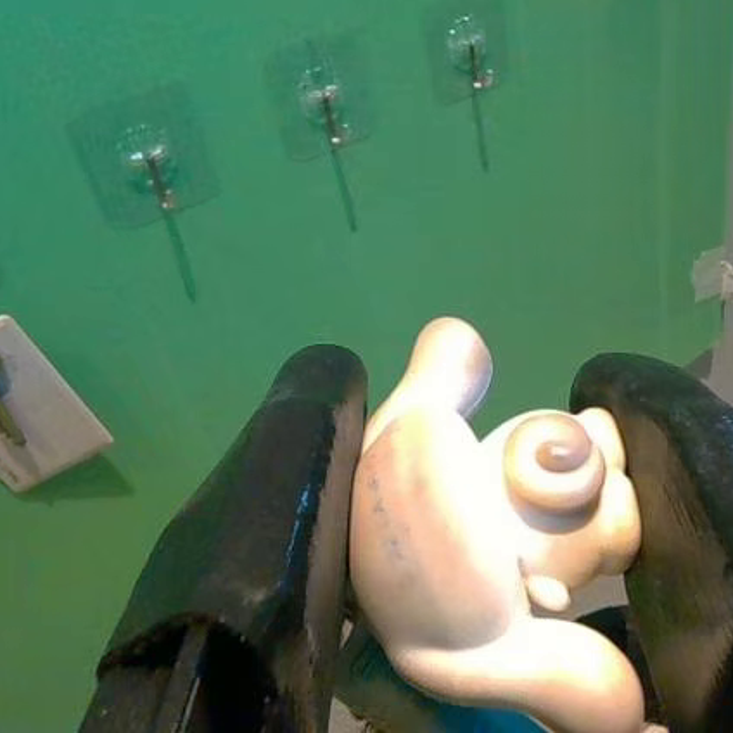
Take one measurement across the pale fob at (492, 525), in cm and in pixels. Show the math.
Actual span ≈ 3.2 cm
Edges: (351, 525), (638, 525)
Span in pixels = 638 − 351 = 287 px
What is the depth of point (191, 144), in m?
0.315
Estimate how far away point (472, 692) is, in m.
0.071
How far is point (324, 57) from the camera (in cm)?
33.7
